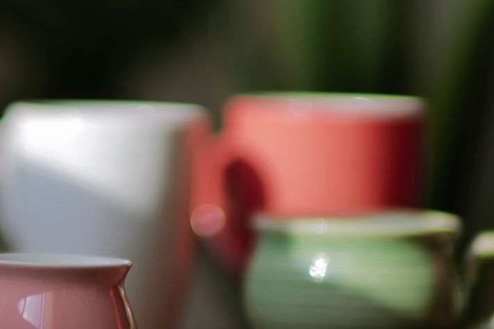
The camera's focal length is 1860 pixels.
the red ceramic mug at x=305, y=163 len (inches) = 4.6
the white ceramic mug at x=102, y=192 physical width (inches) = 4.3
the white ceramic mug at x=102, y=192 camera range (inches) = 32.2
